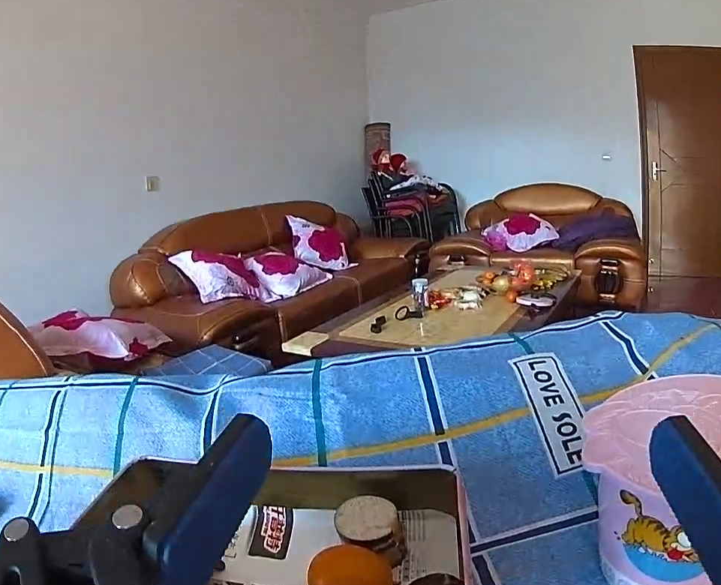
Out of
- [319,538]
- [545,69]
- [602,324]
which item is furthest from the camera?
[545,69]

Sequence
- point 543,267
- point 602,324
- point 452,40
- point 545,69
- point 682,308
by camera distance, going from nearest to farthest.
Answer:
point 602,324, point 543,267, point 682,308, point 545,69, point 452,40

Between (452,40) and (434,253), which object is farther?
(452,40)

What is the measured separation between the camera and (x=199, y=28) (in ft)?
8.83

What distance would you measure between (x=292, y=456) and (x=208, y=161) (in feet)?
9.81

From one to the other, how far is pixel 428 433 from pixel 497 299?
5.169 ft

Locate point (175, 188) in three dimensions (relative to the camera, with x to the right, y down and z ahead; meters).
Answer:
(-1.204, -0.641, 2.741)

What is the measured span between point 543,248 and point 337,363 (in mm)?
2999

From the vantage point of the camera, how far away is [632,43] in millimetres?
3094

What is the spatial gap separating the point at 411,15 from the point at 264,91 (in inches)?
73.78

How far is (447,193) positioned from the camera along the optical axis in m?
4.04

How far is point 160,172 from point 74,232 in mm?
696

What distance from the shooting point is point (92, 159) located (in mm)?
2220

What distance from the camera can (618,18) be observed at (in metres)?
3.09

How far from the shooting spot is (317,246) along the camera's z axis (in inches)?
121.59

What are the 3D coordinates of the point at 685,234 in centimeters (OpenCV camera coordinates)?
(280.2, -51.4, 327.8)

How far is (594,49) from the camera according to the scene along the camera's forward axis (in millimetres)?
3281

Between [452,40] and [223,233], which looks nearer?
[223,233]

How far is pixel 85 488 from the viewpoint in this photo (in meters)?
0.27

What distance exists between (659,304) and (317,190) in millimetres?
2895

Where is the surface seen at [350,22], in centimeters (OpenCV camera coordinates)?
(-21.6, -267.0, 406.1)

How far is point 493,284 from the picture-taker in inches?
73.20
